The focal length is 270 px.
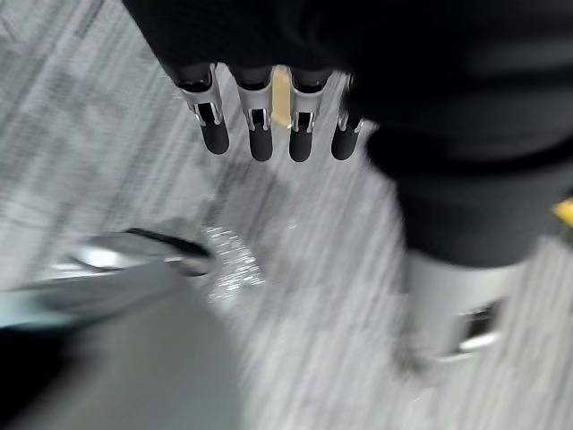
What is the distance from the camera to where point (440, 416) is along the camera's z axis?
2.344 ft

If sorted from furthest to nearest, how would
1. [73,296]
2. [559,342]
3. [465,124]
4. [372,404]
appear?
[559,342]
[372,404]
[73,296]
[465,124]

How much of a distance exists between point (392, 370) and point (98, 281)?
68.2cm

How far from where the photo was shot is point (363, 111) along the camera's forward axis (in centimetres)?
8.0

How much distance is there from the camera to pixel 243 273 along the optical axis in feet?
1.869

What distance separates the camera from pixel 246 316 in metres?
0.576

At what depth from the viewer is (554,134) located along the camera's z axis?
6.6 cm

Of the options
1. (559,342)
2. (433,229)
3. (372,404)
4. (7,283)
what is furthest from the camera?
(559,342)

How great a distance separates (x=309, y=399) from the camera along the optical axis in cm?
61.4

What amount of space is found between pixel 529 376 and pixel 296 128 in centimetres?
114.4

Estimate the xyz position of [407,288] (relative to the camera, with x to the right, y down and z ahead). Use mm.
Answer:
(75, 43, 178)

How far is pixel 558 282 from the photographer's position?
896 mm

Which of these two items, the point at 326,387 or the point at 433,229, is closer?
the point at 433,229

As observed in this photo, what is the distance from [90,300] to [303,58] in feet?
0.659

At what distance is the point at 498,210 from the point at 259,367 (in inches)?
23.42

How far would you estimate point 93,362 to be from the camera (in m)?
0.153

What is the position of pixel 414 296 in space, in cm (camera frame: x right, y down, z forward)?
(7.8, 4.8, 17.7)

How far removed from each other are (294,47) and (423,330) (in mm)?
199

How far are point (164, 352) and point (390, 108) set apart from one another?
213 millimetres

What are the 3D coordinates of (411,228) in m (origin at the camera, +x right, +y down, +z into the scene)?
(0.059, 0.003, 0.136)

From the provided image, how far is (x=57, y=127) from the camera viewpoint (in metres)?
0.477

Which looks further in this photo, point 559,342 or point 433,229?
point 559,342
